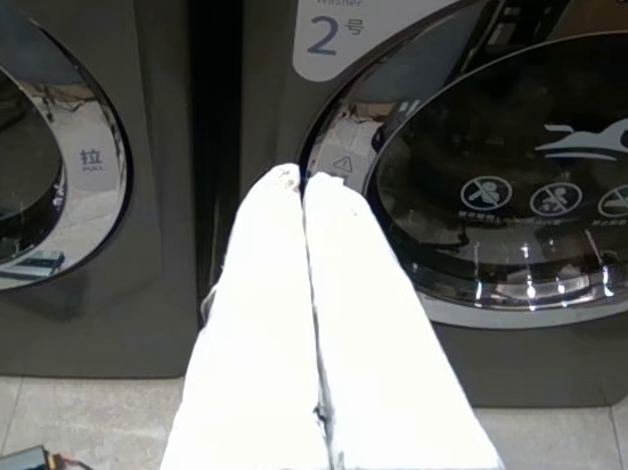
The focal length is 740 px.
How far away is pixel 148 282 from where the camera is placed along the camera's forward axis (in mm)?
1000

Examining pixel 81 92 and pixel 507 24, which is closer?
pixel 507 24

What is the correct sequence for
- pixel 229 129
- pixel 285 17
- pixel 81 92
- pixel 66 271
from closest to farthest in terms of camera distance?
pixel 285 17, pixel 81 92, pixel 229 129, pixel 66 271

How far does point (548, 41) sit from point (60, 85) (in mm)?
441

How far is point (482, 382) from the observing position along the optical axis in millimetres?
1187

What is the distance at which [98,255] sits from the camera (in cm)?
92.7

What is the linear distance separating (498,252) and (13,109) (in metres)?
0.573

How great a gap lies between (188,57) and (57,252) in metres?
0.329

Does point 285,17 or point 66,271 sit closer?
point 285,17

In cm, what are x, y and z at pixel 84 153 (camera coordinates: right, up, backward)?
(-24.4, 8.8, -77.4)

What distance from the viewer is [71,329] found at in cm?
107.9

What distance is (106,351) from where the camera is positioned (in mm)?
1140

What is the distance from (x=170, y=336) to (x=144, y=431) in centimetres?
18.8

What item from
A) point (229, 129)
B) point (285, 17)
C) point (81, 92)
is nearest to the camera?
point (285, 17)

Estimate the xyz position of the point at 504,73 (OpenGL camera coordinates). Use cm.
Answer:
(16.8, 14.5, -69.3)

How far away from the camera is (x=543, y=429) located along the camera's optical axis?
1.272m

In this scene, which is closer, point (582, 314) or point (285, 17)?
point (285, 17)

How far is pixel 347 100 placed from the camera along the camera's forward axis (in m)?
0.707

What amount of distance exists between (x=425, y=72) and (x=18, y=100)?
15.37 inches

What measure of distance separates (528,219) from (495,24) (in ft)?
0.950

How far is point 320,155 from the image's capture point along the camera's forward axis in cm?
76.8

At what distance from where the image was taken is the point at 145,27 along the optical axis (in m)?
0.657

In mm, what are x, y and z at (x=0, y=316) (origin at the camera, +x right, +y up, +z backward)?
(-457, -119, -1045)
